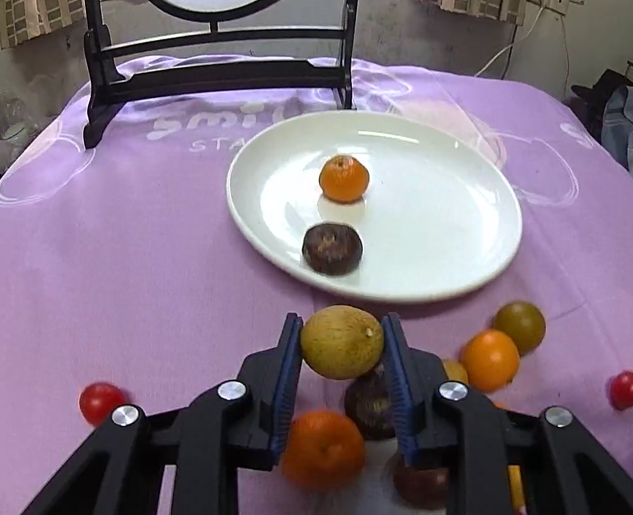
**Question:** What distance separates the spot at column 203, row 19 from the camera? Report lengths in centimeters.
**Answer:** 35.0

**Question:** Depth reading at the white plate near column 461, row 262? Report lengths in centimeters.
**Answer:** 26.4

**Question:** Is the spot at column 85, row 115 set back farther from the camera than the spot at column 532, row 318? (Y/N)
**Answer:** Y

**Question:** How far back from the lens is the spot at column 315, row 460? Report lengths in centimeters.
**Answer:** 14.9

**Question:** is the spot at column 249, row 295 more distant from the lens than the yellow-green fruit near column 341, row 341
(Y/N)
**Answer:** Y

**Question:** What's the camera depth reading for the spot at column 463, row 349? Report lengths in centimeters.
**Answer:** 20.4

